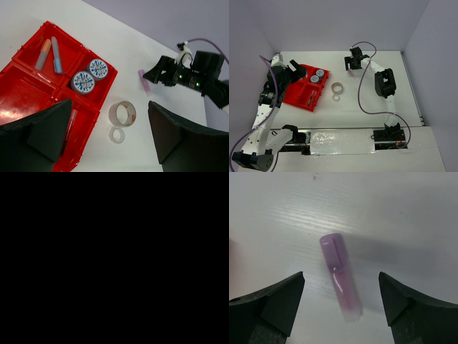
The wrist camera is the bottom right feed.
1. In the real world, how wide is the pink stick seen at (341,277)? Reply in plain English.
About 2.6 centimeters, judging by the image.
